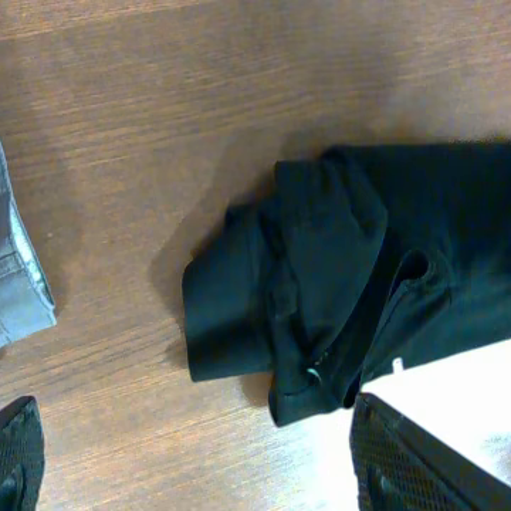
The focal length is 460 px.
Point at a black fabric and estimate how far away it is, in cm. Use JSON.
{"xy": [420, 250], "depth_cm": 38.0}
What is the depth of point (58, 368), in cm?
36.7
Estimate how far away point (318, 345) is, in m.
0.372
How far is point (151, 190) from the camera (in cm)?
37.1
